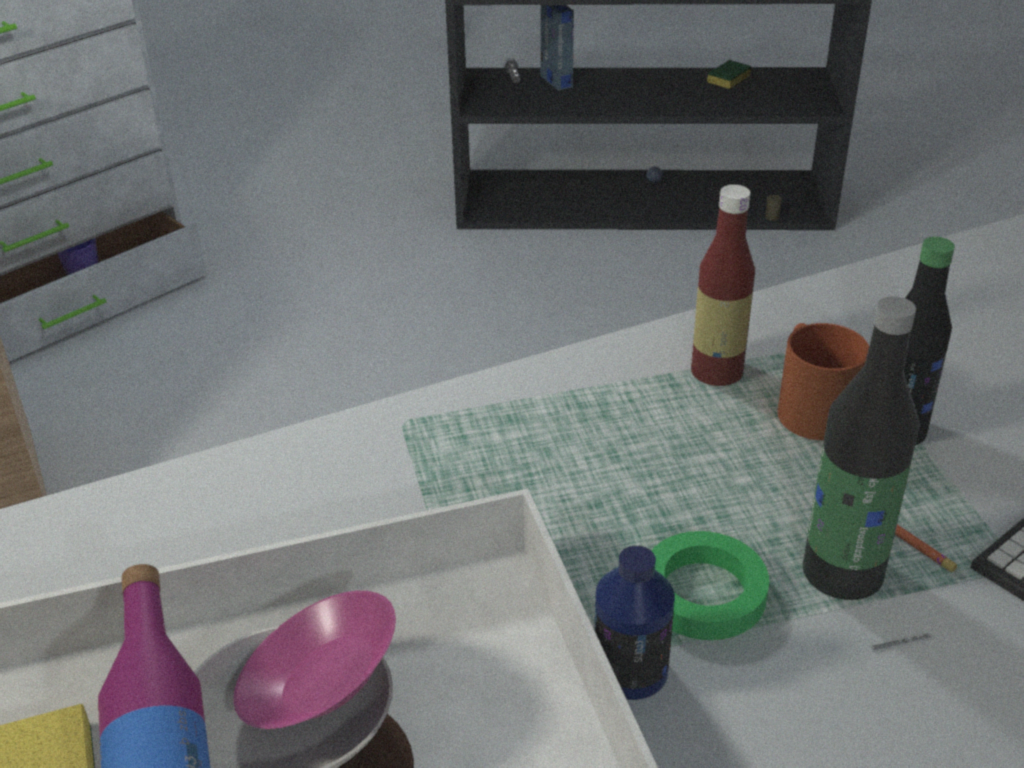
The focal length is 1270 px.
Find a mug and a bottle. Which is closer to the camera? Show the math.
Mug: at (815, 383), depth ≈ 131.2 cm
Bottle: at (636, 622), depth ≈ 102.8 cm
Compare the depths: 102.8 < 131.2
Closer to the camera: bottle
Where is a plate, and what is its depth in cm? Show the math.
Location: (315, 660)
Edge pixels: (240, 718), (391, 605)
Size in pixels = √((391 - 240)² + (718 - 605)²) = 189 px
Actual size ≈ 14.7 cm
Distance from the camera = focal length × actual size / size in pixels = 1270 × 14.7 / 189 = 98.8 cm
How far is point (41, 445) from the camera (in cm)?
238.6
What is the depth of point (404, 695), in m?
1.090
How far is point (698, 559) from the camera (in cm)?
121.0
